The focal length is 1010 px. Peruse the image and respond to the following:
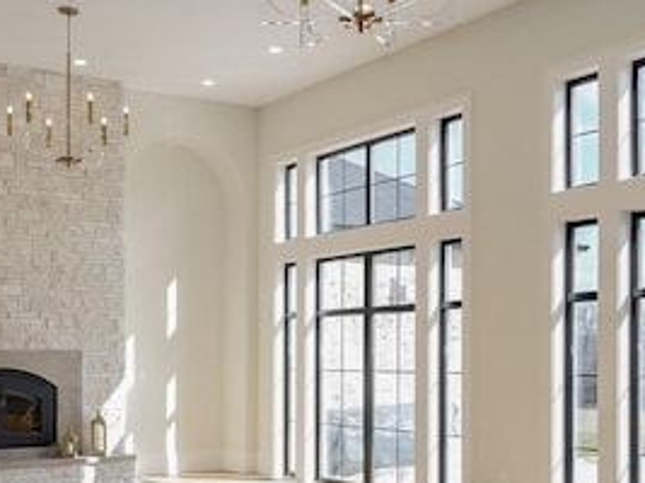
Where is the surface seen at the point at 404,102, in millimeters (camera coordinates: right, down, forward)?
(739, -1237, 9296)

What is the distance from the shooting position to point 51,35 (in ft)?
29.3

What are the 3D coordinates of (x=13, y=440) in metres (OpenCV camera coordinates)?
(-2.98, 1.92, 9.62)

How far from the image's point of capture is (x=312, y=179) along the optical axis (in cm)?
1062

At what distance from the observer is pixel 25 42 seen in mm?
9120

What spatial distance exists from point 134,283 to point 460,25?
444cm

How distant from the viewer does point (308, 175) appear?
10611 mm

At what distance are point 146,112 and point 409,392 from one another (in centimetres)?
410

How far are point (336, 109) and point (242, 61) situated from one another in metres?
1.09

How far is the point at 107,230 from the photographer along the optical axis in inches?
405

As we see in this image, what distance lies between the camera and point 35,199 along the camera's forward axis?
989cm

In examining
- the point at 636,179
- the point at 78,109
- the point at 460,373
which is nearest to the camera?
the point at 636,179

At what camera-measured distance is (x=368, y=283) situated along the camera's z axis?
989 cm

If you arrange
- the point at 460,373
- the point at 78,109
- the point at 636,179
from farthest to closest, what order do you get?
the point at 78,109, the point at 460,373, the point at 636,179

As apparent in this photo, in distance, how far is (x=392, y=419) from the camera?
31.2 ft

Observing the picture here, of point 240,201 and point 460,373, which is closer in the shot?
point 460,373

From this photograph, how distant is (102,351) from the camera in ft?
33.3

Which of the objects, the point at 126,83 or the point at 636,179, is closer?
the point at 636,179

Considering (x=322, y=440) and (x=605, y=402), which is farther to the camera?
(x=322, y=440)

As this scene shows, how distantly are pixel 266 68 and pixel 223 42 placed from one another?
855 mm

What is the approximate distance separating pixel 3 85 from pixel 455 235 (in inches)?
179

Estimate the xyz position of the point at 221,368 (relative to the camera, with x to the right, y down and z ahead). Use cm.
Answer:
(-114, 143, 1131)

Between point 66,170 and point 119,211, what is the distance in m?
0.66
